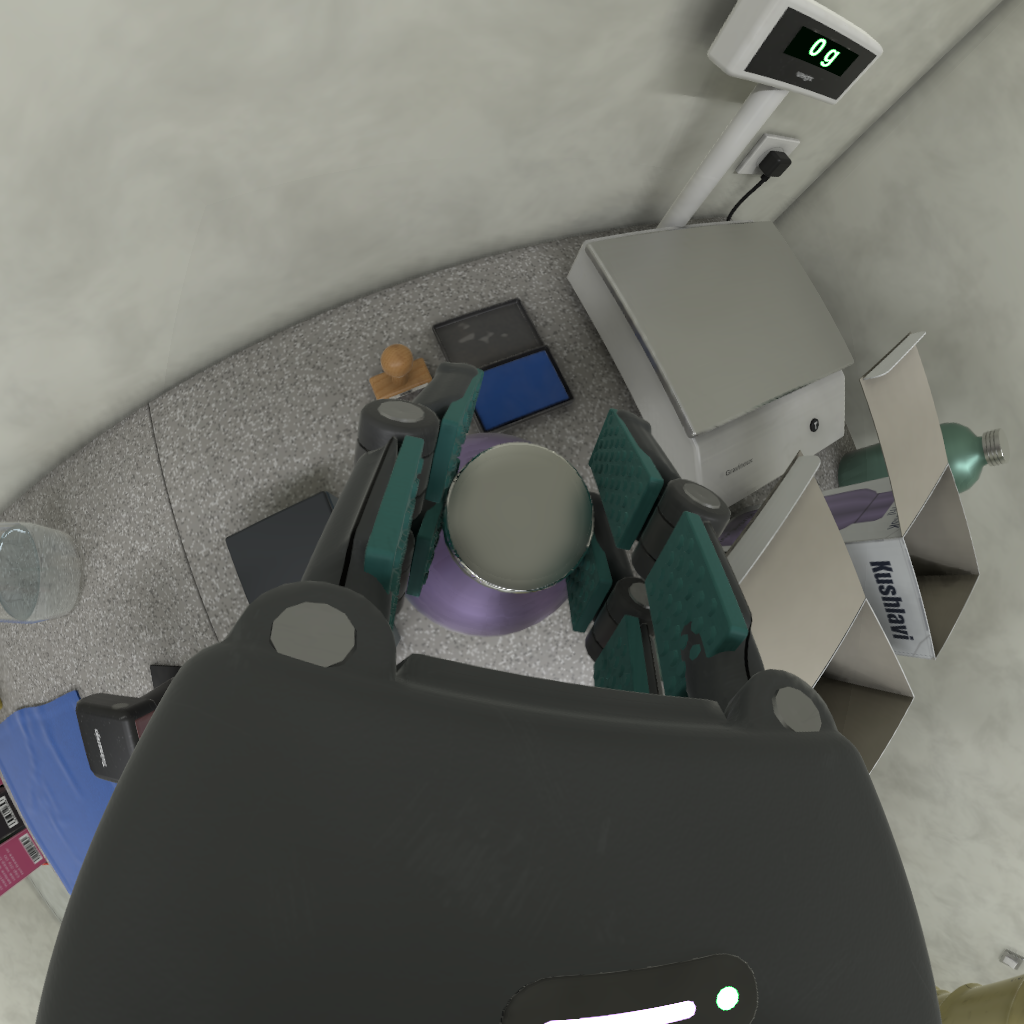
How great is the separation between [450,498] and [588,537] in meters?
0.039

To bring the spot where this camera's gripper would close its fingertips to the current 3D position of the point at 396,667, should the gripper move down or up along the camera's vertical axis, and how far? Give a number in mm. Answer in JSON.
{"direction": "down", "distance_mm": 23}

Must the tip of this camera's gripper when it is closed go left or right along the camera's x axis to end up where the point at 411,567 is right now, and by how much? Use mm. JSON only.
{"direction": "left", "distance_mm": 28}

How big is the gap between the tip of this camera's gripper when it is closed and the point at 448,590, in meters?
0.055

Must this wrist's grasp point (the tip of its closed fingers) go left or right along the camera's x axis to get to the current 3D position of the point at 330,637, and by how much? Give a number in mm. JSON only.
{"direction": "left", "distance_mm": 20}

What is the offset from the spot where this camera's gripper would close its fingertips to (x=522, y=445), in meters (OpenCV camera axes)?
(-0.001, -0.011, -0.006)

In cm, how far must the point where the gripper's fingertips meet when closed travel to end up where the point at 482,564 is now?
2.6

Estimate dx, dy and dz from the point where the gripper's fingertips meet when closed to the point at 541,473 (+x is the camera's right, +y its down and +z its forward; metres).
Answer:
(0.004, -0.003, -0.006)

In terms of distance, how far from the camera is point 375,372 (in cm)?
46.3

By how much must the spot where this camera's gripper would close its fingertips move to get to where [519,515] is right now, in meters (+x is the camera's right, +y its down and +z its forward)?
(-0.002, 0.008, -0.009)

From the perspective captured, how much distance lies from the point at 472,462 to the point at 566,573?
0.039m

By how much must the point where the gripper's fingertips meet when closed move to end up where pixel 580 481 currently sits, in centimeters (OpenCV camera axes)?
(1.5, -0.1, -0.5)

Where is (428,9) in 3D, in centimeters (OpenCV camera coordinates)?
(-5.4, -32.3, 15.7)

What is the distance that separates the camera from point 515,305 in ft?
1.621

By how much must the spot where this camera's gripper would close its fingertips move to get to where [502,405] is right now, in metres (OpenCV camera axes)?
(-0.014, -0.104, 0.337)

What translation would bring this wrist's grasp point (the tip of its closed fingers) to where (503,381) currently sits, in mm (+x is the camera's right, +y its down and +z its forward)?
(-13, -132, 340)

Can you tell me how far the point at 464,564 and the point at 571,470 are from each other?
0.039 m

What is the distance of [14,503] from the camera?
358 millimetres

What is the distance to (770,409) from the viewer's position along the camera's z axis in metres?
0.442

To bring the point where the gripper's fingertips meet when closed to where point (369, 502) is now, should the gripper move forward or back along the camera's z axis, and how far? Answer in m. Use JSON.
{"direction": "back", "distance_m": 0.069}
